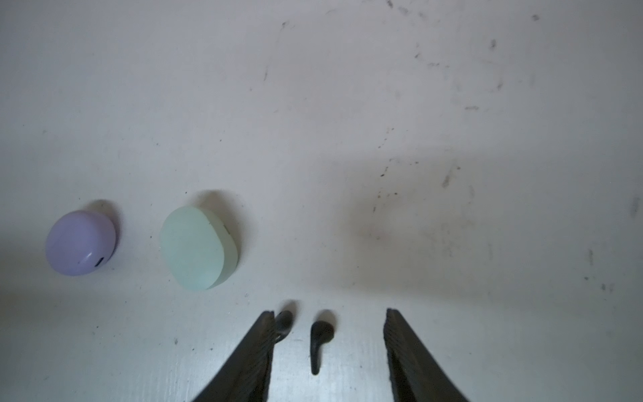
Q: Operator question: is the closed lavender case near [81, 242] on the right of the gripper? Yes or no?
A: no
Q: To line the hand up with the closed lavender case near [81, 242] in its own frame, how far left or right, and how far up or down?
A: Left: 0.192 m / down: 0.023 m.
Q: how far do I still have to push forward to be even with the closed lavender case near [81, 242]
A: Roughly 0.082 m.
